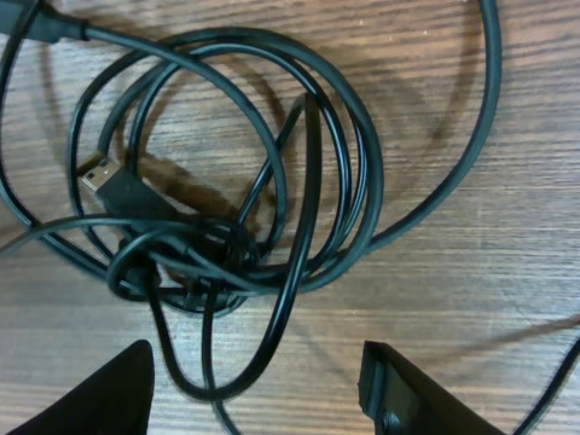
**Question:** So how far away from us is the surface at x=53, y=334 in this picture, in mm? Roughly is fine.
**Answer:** 179mm

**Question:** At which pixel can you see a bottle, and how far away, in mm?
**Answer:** I can't tell, because I don't see any bottle.

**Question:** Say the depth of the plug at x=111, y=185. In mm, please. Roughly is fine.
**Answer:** 129mm

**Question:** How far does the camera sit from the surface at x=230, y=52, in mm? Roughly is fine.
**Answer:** 126mm

